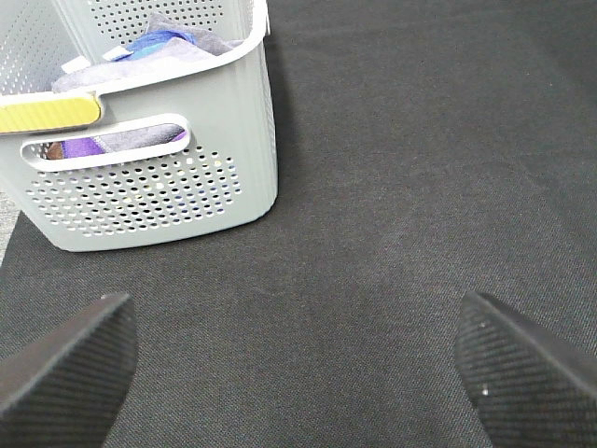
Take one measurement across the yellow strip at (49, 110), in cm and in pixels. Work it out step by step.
True span: about 2.0 cm
Endpoints: (48, 98), (51, 128)
Span in the image = sqrt((51 - 48)^2 + (128 - 98)^2) = 30 px
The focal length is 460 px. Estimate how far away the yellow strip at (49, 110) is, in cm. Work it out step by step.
Distance = focal length * true span / span in the image = 460 * 2.0 / 30 = 30.7 cm
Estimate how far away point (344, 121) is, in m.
0.527
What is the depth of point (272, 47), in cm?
64.7
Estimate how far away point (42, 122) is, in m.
0.296
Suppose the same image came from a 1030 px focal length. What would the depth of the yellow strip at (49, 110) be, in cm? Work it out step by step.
Distance = focal length * true span / span in the image = 1030 * 2.0 / 30 = 68.7 cm
